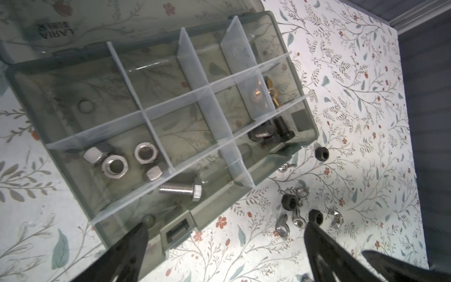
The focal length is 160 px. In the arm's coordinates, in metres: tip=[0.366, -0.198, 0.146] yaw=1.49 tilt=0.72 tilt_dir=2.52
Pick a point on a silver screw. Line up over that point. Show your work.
Silver screw: pixel (181, 189)
Where the gripper would land: (189, 196)
Gap right in the picture ≈ -0.009 m
Gap up in the picture ≈ 0.008 m
Picture right, in the arm's axes = (cos(yaw), sin(yaw)) = (cos(1.49), sin(1.49)) = (0.081, 0.997)
Picture up, in the arm's axes = (-sin(yaw), cos(yaw)) = (-0.997, 0.081)
Move = gap right * picture right + gap up * picture up = -0.009 * (0.081, 0.997) + 0.008 * (-0.997, 0.081) = (-0.009, -0.008) m
Goal = tip + move = (0.366, -0.198) + (-0.009, -0.008) = (0.357, -0.206) m
Distance to move = sqrt((-0.009)^2 + (-0.008)^2) = 0.012 m
Lined up already (within 0.02 m)? 0.012 < 0.02, so yes
